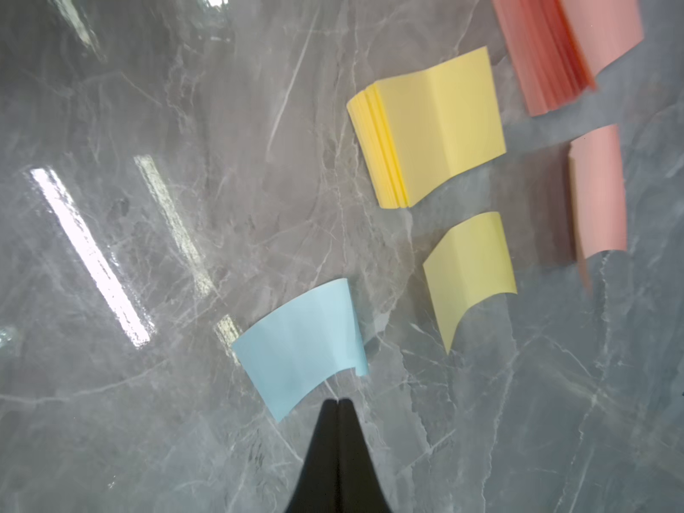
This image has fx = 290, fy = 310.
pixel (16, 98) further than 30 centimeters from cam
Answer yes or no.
no

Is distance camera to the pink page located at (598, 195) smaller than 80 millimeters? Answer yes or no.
no

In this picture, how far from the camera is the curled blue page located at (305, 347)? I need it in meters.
approx. 0.164 meters

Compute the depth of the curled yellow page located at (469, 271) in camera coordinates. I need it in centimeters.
approx. 17.5 centimeters

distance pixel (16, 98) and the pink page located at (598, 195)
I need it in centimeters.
approx. 29.8 centimeters

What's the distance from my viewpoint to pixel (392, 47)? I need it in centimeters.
approx. 14.2 centimeters

